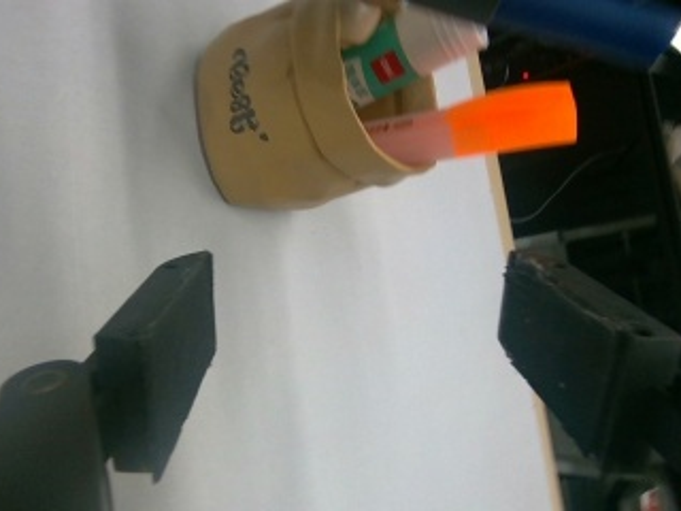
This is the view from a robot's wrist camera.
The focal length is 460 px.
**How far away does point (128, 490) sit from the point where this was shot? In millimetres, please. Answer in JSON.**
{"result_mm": 143}

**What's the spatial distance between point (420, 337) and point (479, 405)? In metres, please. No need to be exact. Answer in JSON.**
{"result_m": 0.08}

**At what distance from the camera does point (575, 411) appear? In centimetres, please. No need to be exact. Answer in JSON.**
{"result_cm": 8}

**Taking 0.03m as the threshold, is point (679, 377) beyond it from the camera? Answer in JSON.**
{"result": true}

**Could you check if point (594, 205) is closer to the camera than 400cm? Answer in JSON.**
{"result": true}

